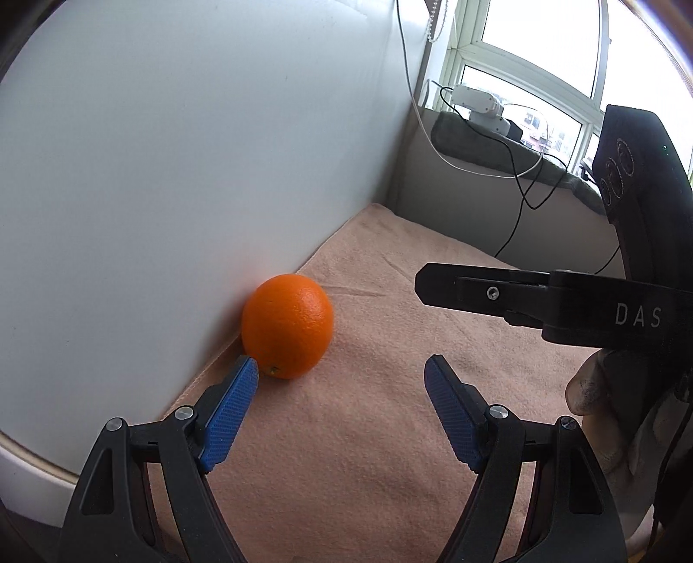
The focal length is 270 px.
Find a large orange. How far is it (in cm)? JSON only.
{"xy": [287, 317], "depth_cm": 15.8}
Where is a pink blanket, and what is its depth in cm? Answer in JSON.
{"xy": [340, 468], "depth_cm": 13.6}
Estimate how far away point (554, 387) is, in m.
0.203
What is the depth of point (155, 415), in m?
0.124
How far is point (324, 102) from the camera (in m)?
0.163
